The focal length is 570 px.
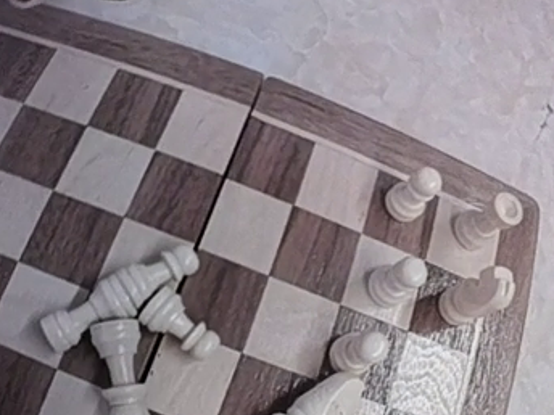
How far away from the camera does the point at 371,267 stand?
222 mm

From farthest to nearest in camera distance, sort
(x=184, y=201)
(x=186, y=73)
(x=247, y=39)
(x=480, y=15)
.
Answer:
(x=480, y=15), (x=247, y=39), (x=186, y=73), (x=184, y=201)

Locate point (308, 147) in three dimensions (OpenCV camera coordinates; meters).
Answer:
(0.013, -0.025, 0.235)

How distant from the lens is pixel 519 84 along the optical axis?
12.47 inches

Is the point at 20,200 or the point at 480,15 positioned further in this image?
the point at 480,15

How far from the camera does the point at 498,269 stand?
0.20 metres

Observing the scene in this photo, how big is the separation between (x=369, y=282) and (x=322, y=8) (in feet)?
0.53

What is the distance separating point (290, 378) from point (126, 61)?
0.15m

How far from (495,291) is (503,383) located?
0.178 feet

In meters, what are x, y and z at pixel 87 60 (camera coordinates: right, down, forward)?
(-0.079, -0.064, 0.229)

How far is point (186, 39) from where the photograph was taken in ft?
0.90

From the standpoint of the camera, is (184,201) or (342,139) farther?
(342,139)

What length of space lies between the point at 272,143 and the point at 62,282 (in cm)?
10.0

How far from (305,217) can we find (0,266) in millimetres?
117

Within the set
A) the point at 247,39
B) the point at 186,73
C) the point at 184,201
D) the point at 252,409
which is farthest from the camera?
the point at 247,39

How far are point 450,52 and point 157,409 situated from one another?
0.25 meters

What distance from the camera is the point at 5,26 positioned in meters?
0.23

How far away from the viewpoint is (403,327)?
0.22m

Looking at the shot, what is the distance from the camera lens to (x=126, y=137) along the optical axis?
0.718 feet

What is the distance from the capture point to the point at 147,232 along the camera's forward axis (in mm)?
206

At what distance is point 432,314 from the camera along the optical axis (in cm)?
22.2

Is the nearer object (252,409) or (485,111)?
(252,409)

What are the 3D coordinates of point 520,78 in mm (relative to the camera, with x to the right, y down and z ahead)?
(148, -79, 319)
